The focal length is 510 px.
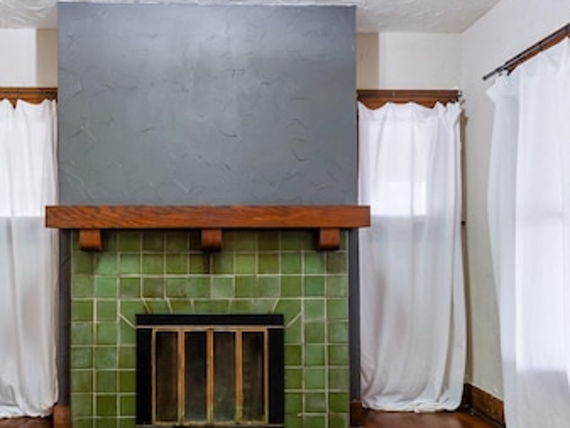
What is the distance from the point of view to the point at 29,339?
3.15 metres

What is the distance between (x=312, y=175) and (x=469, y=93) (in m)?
1.31

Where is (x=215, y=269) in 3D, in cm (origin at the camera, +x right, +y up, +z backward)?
(-42, -33, -303)

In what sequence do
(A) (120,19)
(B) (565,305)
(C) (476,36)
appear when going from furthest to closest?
(C) (476,36) > (A) (120,19) > (B) (565,305)

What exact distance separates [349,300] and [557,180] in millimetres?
1311

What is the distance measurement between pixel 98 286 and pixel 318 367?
1391 millimetres

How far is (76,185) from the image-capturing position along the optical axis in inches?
114

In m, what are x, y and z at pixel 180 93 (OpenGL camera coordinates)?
(-0.63, 0.71, -3.04)

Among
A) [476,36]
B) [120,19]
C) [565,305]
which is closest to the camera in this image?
[565,305]

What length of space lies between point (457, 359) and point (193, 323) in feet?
5.85

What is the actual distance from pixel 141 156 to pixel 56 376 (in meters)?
1.54

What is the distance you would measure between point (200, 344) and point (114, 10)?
2033 millimetres

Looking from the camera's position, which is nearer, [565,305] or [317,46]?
[565,305]

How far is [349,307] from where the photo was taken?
3.27 m

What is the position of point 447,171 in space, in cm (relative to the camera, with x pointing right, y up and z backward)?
(107, 28, -359)

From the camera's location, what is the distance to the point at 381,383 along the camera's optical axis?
11.5 feet

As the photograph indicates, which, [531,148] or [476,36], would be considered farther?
[476,36]

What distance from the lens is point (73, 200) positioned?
9.49 ft

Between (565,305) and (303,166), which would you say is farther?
(303,166)

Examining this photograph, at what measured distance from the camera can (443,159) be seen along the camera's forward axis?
142 inches

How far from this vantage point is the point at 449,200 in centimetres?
357

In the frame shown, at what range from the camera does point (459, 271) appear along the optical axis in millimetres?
3532

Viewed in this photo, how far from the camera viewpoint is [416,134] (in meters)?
3.62
